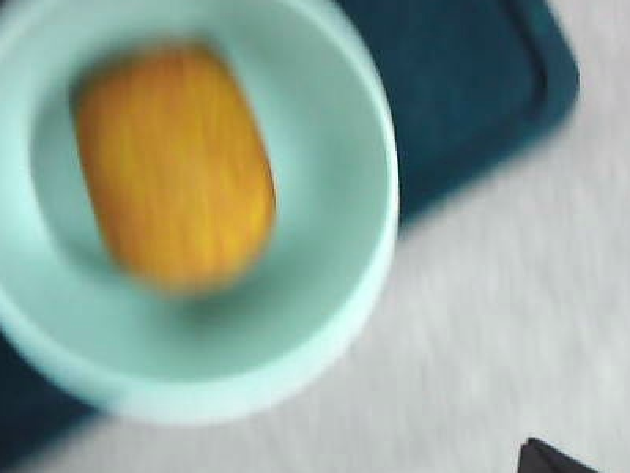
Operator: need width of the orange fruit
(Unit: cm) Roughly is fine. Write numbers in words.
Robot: five centimetres
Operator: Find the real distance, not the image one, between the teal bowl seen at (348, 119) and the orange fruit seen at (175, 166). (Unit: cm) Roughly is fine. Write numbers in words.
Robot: five centimetres
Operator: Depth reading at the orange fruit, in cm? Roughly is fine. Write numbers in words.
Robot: twenty-one centimetres
